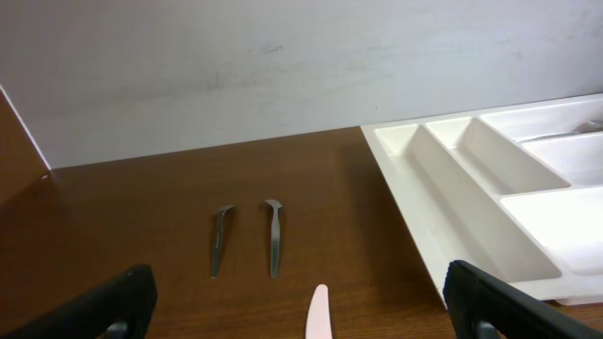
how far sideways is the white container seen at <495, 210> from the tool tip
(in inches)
right by 7.4

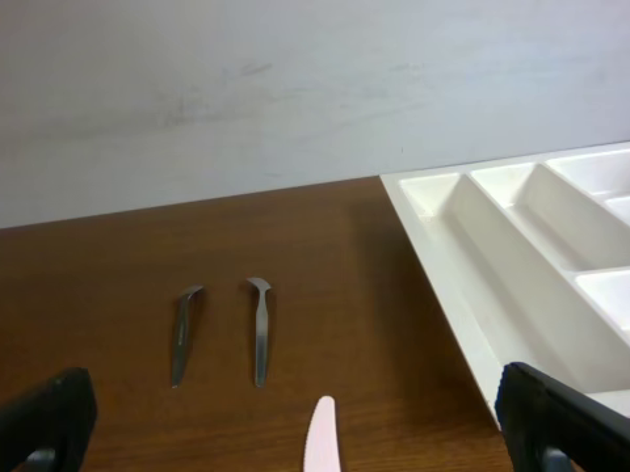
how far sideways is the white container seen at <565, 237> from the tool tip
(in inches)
right by 10.1

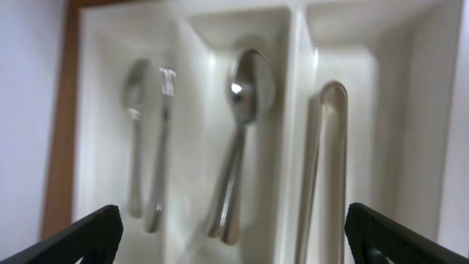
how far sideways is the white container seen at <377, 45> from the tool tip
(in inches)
right by 4.7

